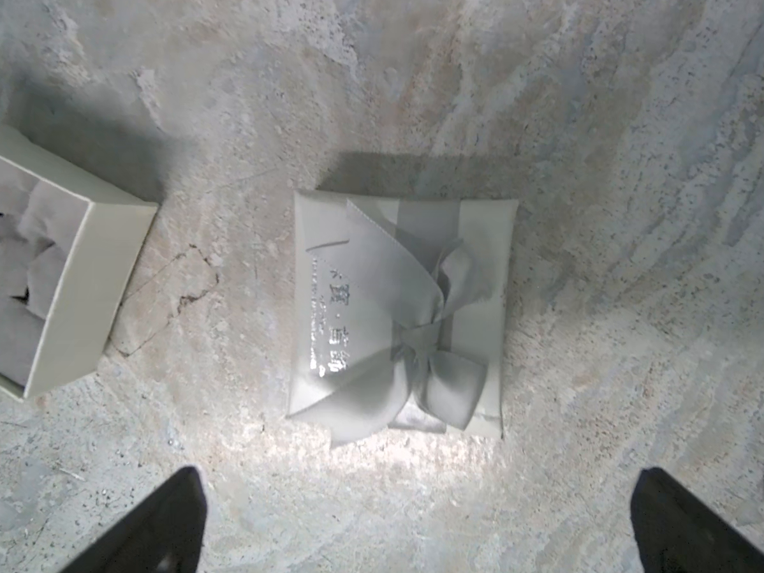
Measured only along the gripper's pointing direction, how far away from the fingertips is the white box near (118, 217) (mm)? approximately 86 mm
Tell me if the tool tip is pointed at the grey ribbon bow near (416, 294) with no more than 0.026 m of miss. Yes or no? yes
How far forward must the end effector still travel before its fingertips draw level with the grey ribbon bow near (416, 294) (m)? approximately 0.053 m
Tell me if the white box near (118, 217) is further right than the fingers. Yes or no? no
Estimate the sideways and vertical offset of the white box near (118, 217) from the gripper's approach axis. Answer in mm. left: 111 mm, up: 26 mm
